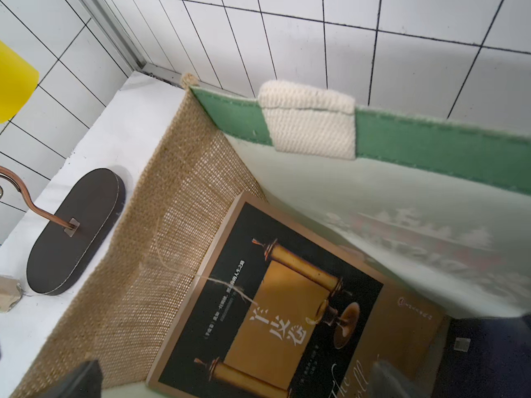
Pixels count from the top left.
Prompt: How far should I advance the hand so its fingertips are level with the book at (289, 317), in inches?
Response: 3.8 in forward.

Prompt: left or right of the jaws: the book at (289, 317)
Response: Looks like right.

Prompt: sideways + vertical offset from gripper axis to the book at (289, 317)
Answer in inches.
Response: It's 1.6 in right and 2.8 in down.

